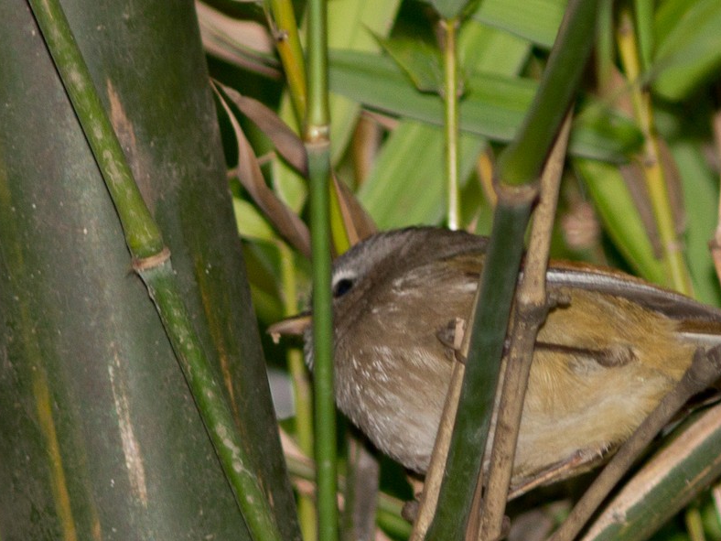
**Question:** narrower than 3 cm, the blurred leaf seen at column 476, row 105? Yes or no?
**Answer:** yes

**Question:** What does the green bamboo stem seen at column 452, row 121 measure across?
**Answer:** I'd estimate 0.3 cm.

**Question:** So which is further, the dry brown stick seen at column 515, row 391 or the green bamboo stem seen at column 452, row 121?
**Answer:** The green bamboo stem is deeper.

